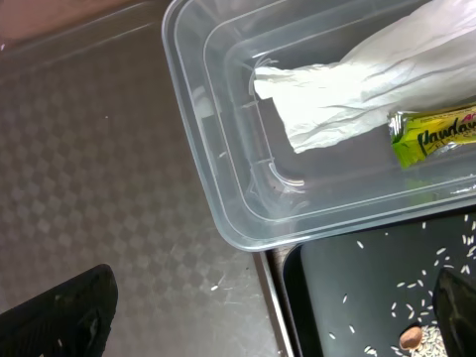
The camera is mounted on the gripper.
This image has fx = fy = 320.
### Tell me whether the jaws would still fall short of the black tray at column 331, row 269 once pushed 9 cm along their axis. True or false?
true

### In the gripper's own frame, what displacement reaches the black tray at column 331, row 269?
right: 4.9 cm, down: 10.6 cm, forward: 13.6 cm

